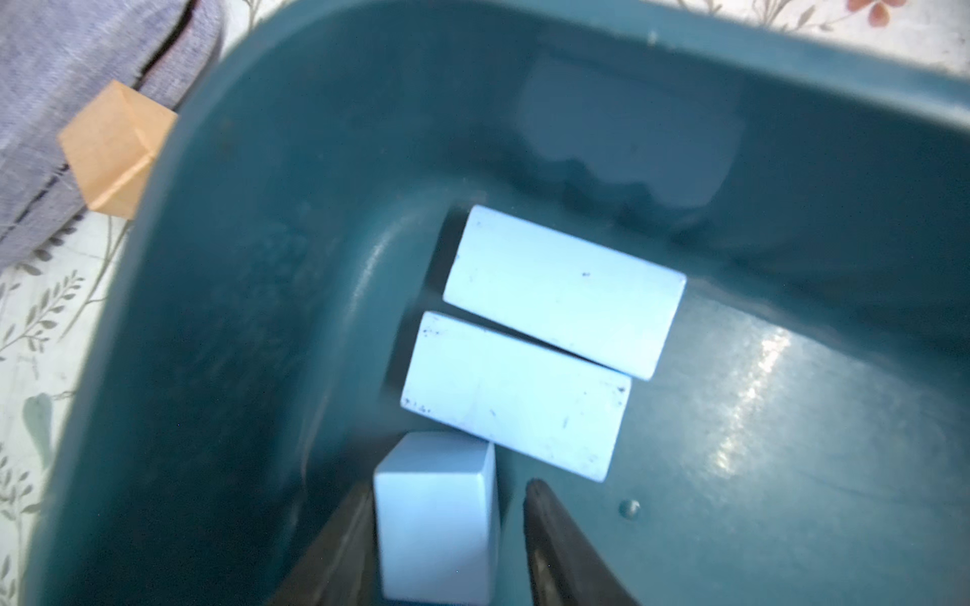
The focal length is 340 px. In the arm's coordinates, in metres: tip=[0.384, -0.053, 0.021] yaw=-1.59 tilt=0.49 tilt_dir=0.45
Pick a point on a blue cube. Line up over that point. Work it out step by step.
Blue cube: pixel (435, 517)
Going straight down, the gripper lands at: (462, 491)
Gap right in the picture ≈ -0.002 m
Gap up in the picture ≈ 0.005 m, ignoring height (the point only appears below the landing spot because of the viewpoint)
Picture right, in the arm's axes = (cos(yaw), sin(yaw)) = (cos(-1.59), sin(-1.59)) = (-0.019, -1.000)
Picture up, in the arm's axes = (-sin(yaw), cos(yaw)) = (1.000, -0.019)
Move = gap right × picture right + gap up × picture up = -0.002 × (-0.019, -1.000) + 0.005 × (1.000, -0.019) = (0.005, 0.002) m
Goal = tip + move = (0.384, -0.053) + (0.005, 0.002) = (0.389, -0.051) m
Distance to move = √(0.005² + 0.002²) = 0.005 m
Lined up before moving (within 0.02 m)? 0.005 < 0.02, so yes
